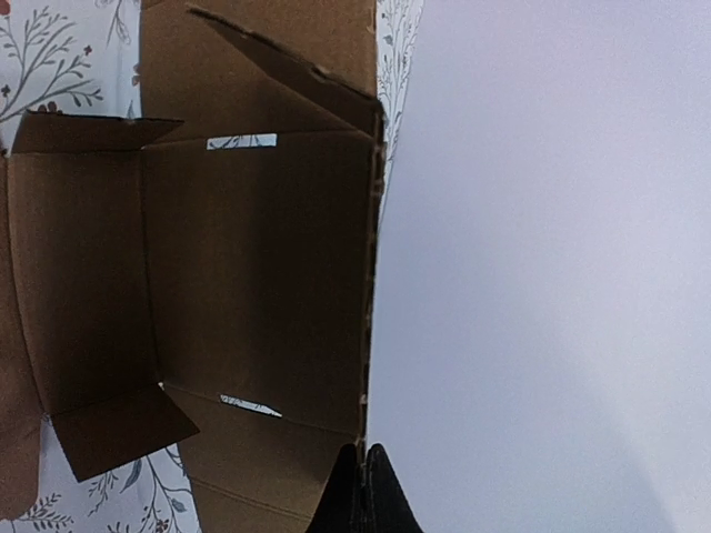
3D dist point x=91, y=443 to point x=607, y=314 ... 21.3 inches.
measured distance point x=562, y=470 to point x=567, y=112 ... 20.6 inches.
point x=562, y=470 observed depth ... 18.6 inches.
measured distance point x=646, y=402 to point x=249, y=214 ... 22.9 inches.
estimated depth of point x=607, y=314 ... 16.9 inches.
point x=646, y=402/point x=91, y=443 farther from lens ... Point x=646, y=402.
point x=249, y=214 camera distance ... 5.1 inches.
sensor-to-point x=538, y=171 distance ... 17.3 inches.
